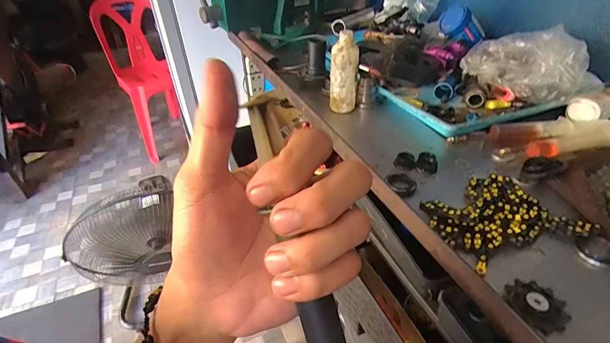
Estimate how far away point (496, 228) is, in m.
0.33
